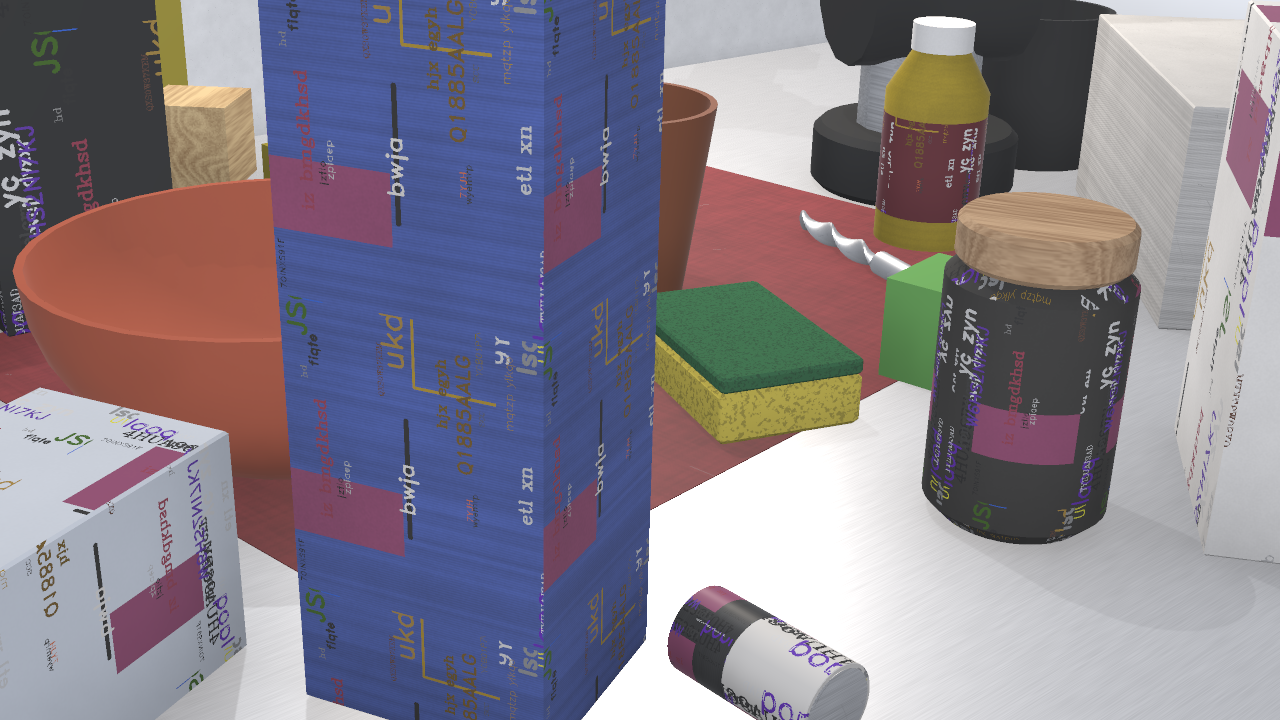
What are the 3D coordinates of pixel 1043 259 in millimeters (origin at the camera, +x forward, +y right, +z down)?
(464, 120, -30)

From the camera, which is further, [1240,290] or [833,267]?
[833,267]

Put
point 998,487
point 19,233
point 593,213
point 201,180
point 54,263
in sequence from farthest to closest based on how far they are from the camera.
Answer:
point 201,180
point 19,233
point 54,263
point 998,487
point 593,213

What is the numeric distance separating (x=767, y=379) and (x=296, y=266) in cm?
23.3

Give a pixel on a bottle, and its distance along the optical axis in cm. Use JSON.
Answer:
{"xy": [931, 138], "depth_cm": 75.3}

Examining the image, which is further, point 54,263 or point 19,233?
point 19,233

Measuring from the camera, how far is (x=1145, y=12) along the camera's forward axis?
1388 mm

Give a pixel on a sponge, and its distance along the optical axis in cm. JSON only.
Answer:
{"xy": [752, 363], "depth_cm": 56.9}

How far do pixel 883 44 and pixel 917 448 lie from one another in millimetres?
316

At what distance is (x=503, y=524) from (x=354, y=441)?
4.3cm

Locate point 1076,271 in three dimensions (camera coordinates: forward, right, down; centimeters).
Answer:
(46.5, 13.0, -2.6)

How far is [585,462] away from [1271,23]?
268mm

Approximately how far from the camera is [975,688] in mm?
430

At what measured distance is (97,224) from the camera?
57.4 cm

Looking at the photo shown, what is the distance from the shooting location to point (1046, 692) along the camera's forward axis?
429mm

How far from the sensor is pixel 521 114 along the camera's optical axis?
0.329m

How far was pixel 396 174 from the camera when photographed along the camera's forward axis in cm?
34.7

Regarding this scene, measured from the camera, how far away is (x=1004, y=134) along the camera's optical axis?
2.803 feet

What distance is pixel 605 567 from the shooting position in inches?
16.00
